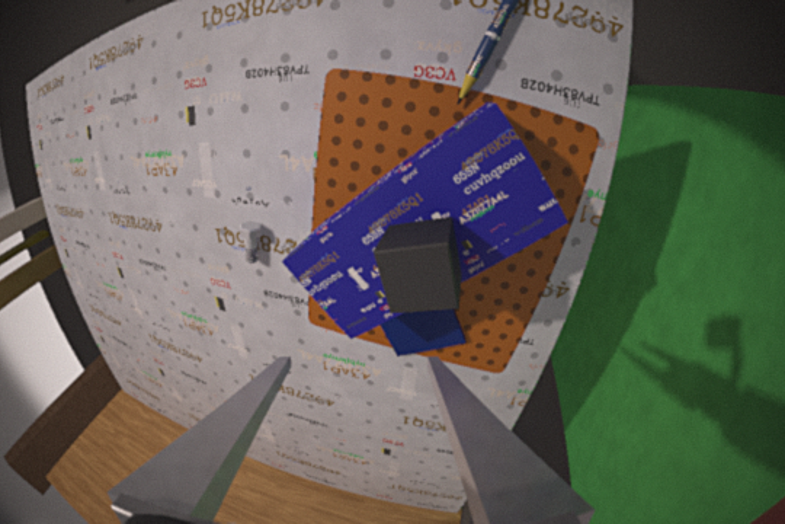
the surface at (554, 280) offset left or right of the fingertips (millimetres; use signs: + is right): 198
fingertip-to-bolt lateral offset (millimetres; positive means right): -139
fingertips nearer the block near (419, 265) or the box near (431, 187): block
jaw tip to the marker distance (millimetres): 259
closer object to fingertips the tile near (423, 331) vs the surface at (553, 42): tile near (423, 331)
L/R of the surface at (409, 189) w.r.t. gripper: right
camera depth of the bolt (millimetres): 371
